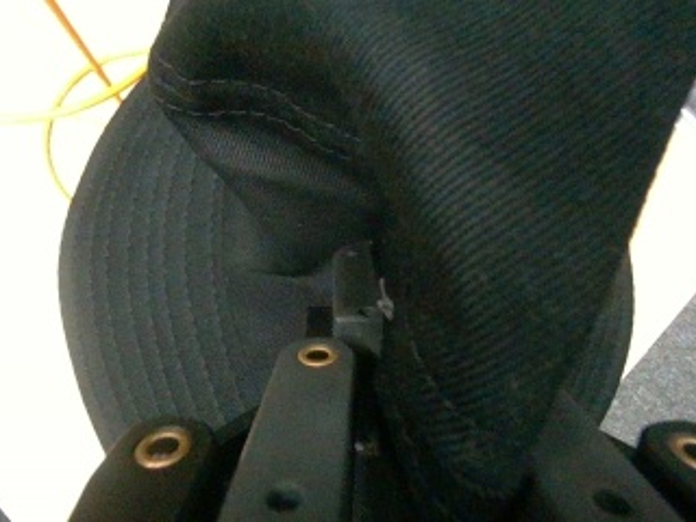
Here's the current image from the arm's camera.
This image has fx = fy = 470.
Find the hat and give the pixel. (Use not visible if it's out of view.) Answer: (479,164)
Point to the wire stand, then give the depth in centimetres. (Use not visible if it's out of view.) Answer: not visible
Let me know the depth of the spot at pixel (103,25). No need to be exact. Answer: About 39 cm
